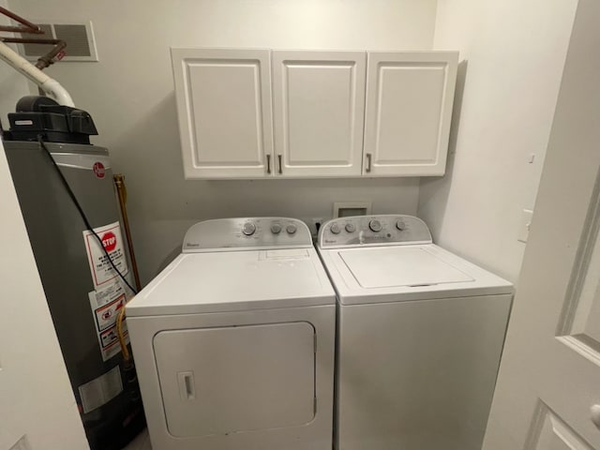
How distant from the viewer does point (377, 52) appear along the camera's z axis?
4.09 ft

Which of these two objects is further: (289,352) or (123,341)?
(123,341)

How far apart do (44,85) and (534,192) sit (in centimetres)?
226

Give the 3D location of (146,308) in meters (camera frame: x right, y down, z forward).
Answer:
(-0.56, 0.31, 0.90)

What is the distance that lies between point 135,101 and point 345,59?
127 cm

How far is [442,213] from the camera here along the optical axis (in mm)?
1562

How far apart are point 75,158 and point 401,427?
74.3 inches

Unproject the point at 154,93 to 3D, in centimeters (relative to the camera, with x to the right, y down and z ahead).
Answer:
(-89, -81, 151)

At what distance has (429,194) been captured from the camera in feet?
5.54

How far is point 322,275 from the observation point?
1132mm

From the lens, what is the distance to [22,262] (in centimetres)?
59

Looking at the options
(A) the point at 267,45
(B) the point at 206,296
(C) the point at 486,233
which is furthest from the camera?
(A) the point at 267,45

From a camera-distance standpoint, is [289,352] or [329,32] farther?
[329,32]

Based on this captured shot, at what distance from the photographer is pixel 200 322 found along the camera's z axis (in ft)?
3.06

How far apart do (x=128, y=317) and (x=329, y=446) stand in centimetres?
105

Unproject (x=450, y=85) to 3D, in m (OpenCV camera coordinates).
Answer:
(0.80, -0.74, 1.31)

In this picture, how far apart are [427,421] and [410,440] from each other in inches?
5.0

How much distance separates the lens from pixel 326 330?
0.99 m

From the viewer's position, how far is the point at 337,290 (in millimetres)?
1020

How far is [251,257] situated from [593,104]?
4.22 feet

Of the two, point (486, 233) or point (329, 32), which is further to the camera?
point (329, 32)

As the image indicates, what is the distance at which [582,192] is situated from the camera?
0.50 m

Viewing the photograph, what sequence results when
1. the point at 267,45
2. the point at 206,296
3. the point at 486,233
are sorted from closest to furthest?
the point at 206,296
the point at 486,233
the point at 267,45
